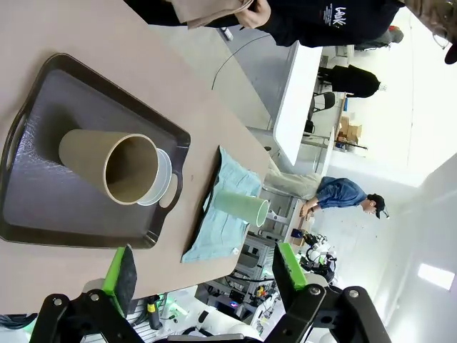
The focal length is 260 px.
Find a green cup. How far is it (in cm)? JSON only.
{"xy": [250, 209], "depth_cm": 76.4}
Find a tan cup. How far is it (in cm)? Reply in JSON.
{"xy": [118, 162], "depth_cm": 37.3}
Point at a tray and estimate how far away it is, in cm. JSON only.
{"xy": [50, 207], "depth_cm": 36.4}
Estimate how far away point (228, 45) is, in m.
2.187
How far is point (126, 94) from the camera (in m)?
0.423
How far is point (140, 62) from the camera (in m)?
0.456
